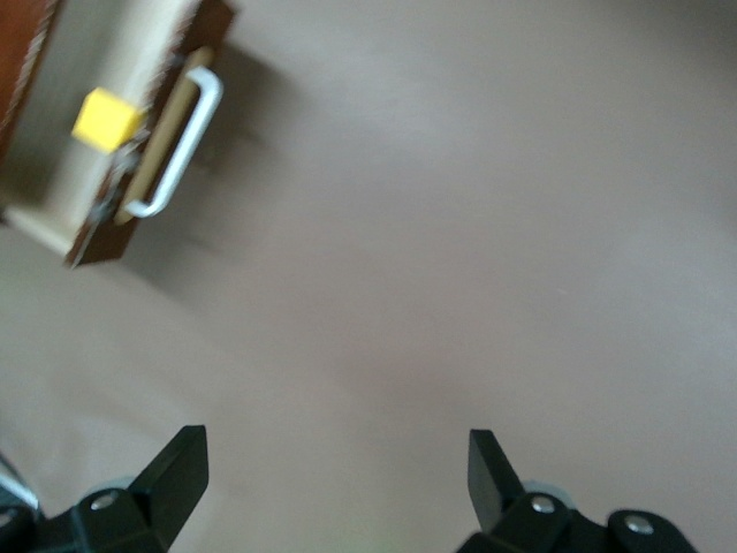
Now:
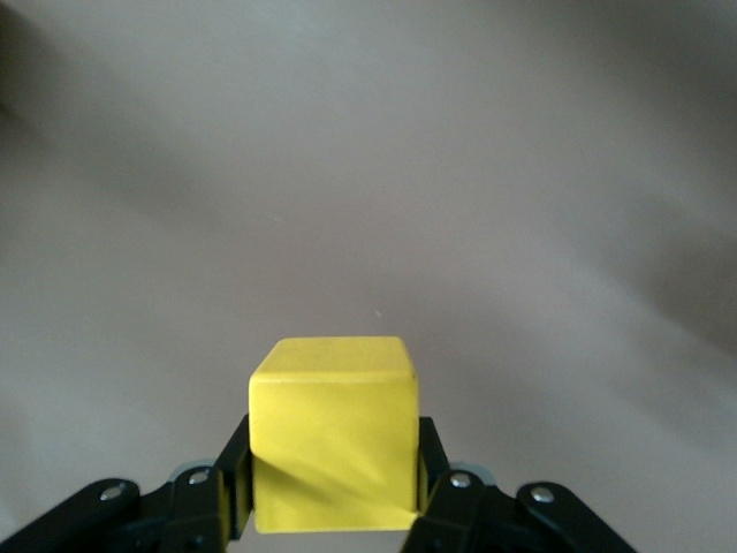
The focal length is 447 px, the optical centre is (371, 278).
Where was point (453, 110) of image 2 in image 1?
[625, 117]
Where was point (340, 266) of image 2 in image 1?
[531, 249]
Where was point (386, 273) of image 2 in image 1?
[570, 253]
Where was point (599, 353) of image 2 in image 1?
out of view
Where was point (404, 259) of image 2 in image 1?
[586, 240]
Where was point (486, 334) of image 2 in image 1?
[659, 302]
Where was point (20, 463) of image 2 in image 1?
[240, 436]
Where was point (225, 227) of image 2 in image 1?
[434, 221]
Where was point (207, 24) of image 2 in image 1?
[427, 65]
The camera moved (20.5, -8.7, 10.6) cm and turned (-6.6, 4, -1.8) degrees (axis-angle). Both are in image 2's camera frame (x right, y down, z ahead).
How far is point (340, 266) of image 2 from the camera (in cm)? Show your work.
Same point in image 1: (531, 249)
Lens distortion: small
Corrected for the turn = (531, 249) rotated by (6.6, -4, 1.8) degrees = (500, 202)
Disparity in x = 500 - 340 = 160 px
Pixels from centre = 500 - 371 = 129 px
Depth = (focal length * move right - pixels from centre * move ahead) / disparity = (447 * 20.5 - 129 * 10.6) / 160 = (9163.5 - 1367.4) / 160 = 7796.1 / 160 = 48.7 cm
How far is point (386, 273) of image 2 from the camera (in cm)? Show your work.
Same point in image 1: (570, 253)
Lens distortion: small
Corrected for the turn = (570, 253) rotated by (6.6, -4, 1.8) degrees = (537, 208)
Disparity in x = 537 - 386 = 151 px
Pixels from centre = 537 - 371 = 166 px
Depth = (focal length * move right - pixels from centre * move ahead) / disparity = (447 * 20.5 - 166 * 10.6) / 151 = (9163.5 - 1759.6) / 151 = 7403.9 / 151 = 49.0 cm
